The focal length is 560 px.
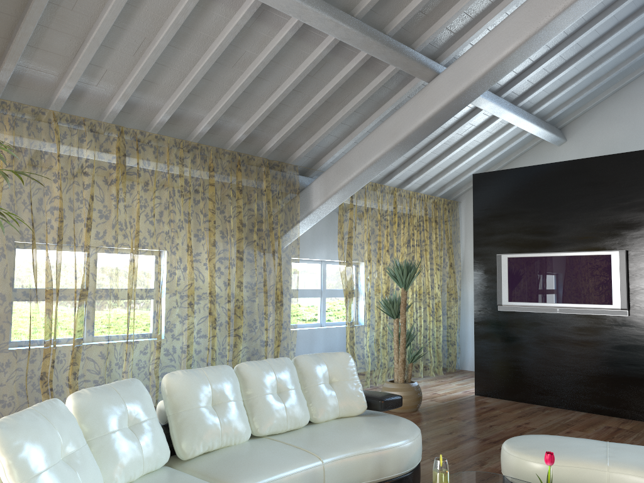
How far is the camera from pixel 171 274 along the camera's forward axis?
9.85 meters

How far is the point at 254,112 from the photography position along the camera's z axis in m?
5.30

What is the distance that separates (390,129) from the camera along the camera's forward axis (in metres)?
5.57

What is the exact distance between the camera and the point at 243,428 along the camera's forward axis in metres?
3.01

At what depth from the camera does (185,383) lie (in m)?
2.88

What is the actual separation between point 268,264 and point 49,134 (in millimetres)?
4462

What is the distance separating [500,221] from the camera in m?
6.40

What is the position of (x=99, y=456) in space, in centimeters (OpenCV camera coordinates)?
(-93, 90, 233)

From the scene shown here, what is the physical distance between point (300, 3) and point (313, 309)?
15.0 ft

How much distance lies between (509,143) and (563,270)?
2.42m

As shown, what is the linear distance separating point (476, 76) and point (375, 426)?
3.19 metres

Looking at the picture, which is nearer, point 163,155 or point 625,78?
point 625,78

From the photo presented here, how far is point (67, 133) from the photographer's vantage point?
30.8 ft

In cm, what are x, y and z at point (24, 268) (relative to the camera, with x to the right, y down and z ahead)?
(-480, 43, 901)

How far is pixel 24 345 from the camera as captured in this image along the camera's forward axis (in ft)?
28.9

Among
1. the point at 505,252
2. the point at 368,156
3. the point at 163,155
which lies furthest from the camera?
the point at 163,155

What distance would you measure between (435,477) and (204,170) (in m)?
8.25

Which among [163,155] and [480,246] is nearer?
[480,246]

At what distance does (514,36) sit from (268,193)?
1178 centimetres

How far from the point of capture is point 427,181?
7940 mm

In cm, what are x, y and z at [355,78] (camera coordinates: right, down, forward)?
(32, -156, 533)

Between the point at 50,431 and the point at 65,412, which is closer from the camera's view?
the point at 50,431

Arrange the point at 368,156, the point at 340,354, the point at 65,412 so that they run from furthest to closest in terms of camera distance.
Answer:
the point at 368,156
the point at 340,354
the point at 65,412
